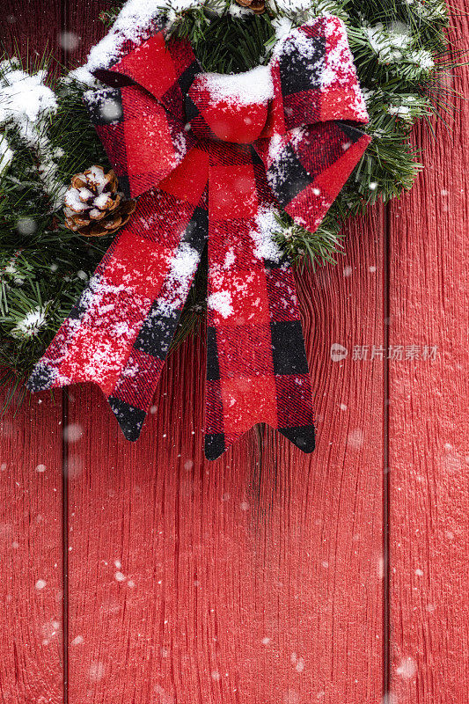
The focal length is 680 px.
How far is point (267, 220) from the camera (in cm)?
49.6
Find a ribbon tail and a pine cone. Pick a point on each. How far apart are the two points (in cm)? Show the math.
Ribbon tail: pixel (250, 317), depth ≈ 49.8 cm
Pine cone: pixel (96, 203), depth ≈ 46.9 cm
Offset in the image plane ≈ 13.2 cm
Depth offset = 49.8 - 46.9 = 2.9 cm
Total distance = sqrt(offset in the image plane^2 + depth offset^2) = sqrt(13.2^2 + 2.9^2) = 13.5 cm
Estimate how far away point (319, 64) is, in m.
0.444
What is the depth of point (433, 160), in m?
0.596
